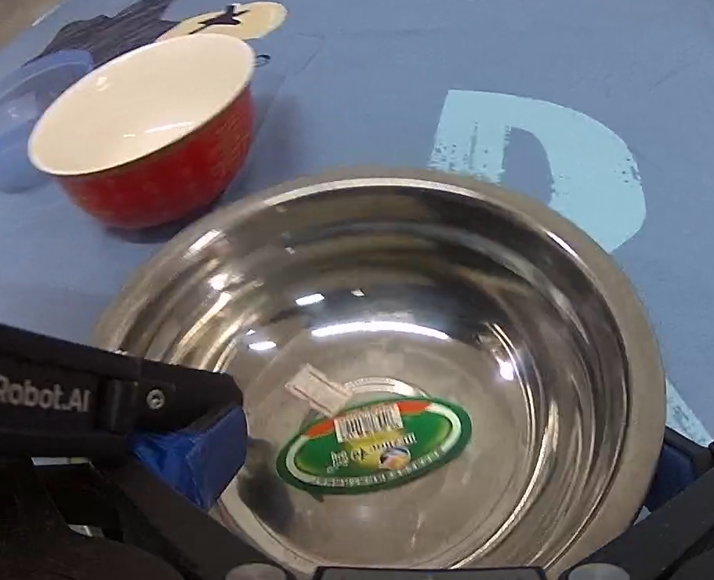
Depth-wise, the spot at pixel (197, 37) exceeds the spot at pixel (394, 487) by 11.8 centimeters.
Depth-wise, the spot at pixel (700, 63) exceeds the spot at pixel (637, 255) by 8.1 centimeters.
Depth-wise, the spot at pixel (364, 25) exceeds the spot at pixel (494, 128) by 9.6 centimeters.
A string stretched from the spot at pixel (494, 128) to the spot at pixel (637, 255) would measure 9.8 centimeters.
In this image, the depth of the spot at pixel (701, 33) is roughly 30.5 centimeters.
